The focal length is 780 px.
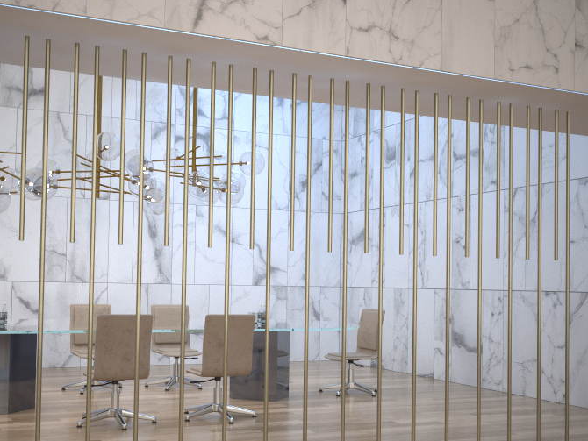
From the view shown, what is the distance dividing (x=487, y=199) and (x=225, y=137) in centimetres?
445

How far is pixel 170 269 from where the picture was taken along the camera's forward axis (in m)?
12.0

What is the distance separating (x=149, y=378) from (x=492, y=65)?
6.96 m

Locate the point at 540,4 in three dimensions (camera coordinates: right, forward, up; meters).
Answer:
(1.48, 4.85, 1.30)

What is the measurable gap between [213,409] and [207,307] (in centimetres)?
498

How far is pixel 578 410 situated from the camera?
27.2ft

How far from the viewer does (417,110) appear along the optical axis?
4.72 metres

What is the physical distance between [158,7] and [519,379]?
7.17 meters

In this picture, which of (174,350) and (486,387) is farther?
(486,387)

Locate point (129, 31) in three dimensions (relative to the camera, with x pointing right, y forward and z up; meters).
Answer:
(-0.80, 3.80, 0.92)

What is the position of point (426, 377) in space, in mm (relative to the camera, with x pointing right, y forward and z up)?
(1859, 10993, -2216)

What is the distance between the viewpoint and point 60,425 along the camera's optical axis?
21.9 feet

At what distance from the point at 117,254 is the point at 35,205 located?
1391 millimetres

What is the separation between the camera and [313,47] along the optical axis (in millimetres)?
4121

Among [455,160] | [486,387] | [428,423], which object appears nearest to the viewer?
[428,423]

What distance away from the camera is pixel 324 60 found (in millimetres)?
4281

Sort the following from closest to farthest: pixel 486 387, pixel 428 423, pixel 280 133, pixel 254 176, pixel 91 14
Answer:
pixel 91 14, pixel 254 176, pixel 428 423, pixel 486 387, pixel 280 133

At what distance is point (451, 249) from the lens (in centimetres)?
1068

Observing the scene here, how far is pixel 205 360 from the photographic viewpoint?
7041 mm

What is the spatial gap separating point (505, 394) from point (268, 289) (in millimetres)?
6144

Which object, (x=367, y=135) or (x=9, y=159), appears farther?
(x=9, y=159)

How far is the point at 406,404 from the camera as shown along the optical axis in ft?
27.6

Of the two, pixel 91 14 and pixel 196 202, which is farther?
pixel 196 202
